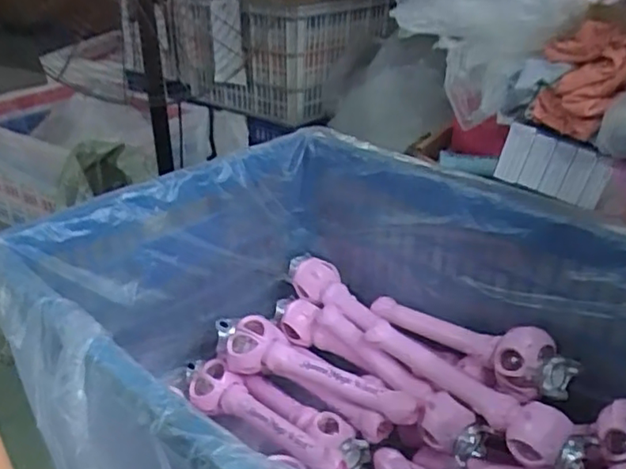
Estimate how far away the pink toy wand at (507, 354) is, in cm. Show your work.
Edges: (375, 300), (568, 396)
Real size ≈ 33.8 cm
Apparent size = √((568 − 375)² + (396 − 300)²) = 216 px
Focal length ≈ 610 px
Distance = focal length × real size ÷ apparent size = 610 × 33.8 ÷ 216 = 95.5 cm
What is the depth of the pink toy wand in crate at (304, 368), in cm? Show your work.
Edges: (219, 344), (418, 409)
Real size ≈ 33.3 cm
Apparent size = √((418 − 219)² + (409 − 344)²) = 209 px
Distance = focal length × real size ÷ apparent size = 610 × 33.3 ÷ 209 = 97.2 cm
